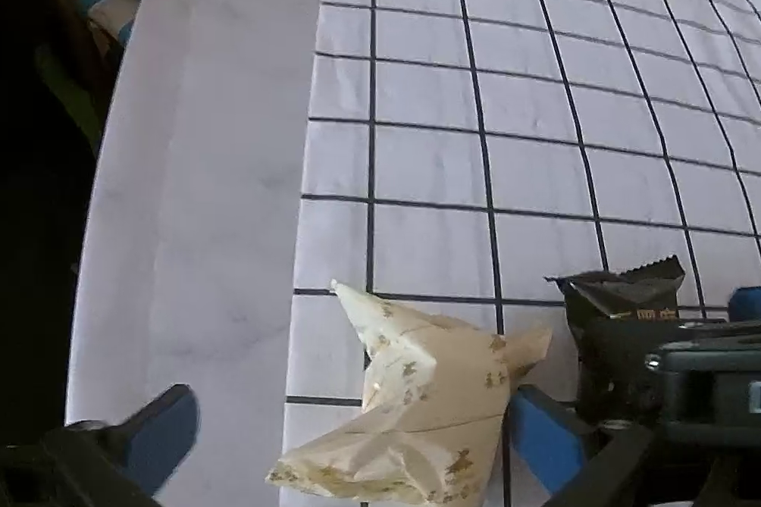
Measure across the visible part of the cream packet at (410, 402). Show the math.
Real size ≈ 5.4 cm
Endpoints: (378, 502), (439, 314)
Size in pixels = √((439 - 378)² + (502 - 314)²) = 198 px
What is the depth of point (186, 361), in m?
0.18
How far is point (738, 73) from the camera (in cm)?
27.5
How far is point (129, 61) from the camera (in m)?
0.24
